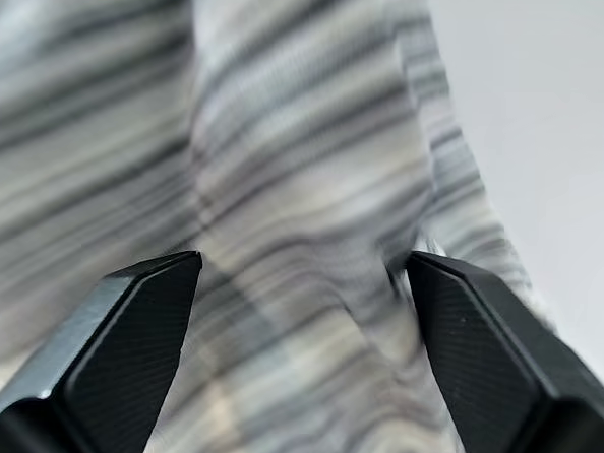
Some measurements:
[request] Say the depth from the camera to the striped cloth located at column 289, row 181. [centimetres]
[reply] 8.3 centimeters or so.
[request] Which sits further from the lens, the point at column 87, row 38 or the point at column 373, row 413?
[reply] The point at column 373, row 413, by depth.
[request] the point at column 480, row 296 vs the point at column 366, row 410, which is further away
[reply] The more distant is the point at column 366, row 410.
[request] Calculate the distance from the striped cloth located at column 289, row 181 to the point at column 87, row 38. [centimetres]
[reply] It's about 5.8 centimeters.
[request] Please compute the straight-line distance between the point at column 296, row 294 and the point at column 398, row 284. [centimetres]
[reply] Estimated: 3.0 centimeters.
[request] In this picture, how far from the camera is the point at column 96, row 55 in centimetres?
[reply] Estimated at 7.8 centimeters.
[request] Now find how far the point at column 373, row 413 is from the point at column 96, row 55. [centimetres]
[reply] It's about 12.8 centimeters.
